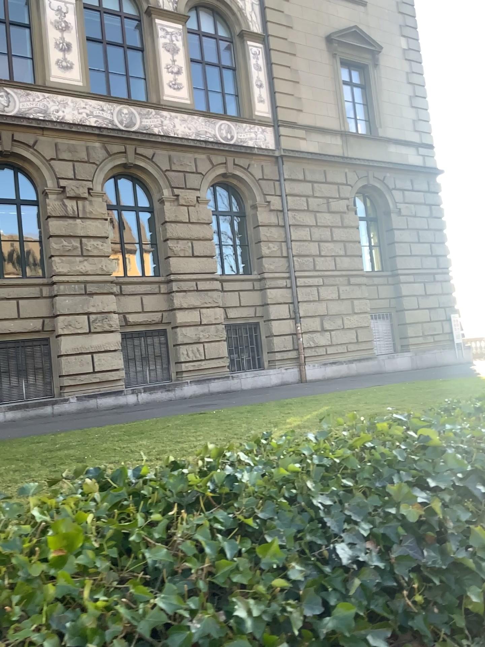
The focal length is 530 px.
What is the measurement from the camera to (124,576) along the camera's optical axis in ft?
3.48

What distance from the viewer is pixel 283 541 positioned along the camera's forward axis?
1.16 metres

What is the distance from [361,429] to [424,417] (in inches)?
12.9

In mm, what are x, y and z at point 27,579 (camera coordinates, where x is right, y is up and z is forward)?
(-408, -501, 1021)

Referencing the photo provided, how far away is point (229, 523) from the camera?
48.4 inches

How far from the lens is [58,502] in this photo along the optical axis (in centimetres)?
126

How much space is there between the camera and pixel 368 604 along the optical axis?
3.52 feet

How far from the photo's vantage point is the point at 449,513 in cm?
132

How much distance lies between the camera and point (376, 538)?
123 cm

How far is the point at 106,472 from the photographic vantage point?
4.92ft

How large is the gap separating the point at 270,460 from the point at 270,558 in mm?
457

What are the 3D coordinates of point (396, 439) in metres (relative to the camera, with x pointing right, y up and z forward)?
(0.48, -0.38, 1.66)

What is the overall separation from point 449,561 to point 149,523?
69 cm

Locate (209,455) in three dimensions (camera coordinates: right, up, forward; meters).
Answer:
(-0.09, -0.40, 1.56)

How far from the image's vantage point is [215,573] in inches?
42.7
